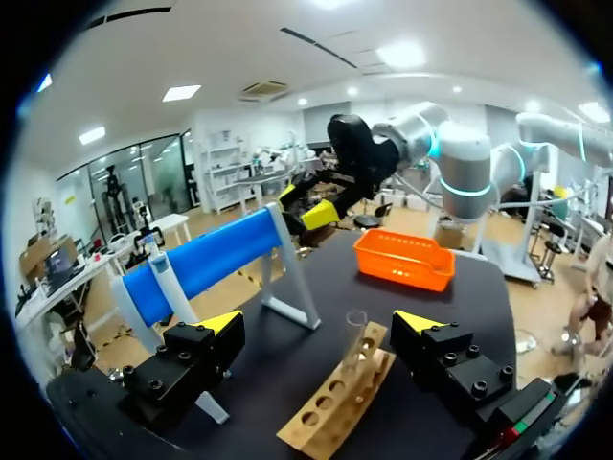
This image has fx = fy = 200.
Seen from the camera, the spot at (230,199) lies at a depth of 440 cm.
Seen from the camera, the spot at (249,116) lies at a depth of 437 cm.
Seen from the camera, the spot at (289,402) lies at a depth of 26 cm.
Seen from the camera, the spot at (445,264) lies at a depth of 54 cm.
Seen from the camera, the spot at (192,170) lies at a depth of 455 cm.
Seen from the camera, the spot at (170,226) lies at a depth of 135 cm.
